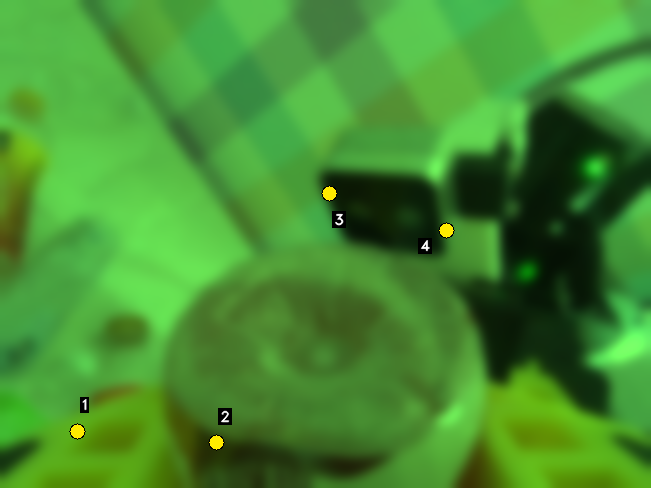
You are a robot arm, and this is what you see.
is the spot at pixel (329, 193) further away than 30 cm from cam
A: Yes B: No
B
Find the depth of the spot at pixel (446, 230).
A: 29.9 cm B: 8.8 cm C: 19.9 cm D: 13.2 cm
D
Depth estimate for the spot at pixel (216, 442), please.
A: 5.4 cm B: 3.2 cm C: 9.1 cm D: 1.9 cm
A
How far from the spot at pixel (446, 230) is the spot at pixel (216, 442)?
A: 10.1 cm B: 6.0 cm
A
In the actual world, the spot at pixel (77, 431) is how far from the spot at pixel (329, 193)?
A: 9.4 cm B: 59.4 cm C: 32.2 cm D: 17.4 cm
A
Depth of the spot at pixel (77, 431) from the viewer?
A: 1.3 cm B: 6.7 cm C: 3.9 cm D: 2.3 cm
B
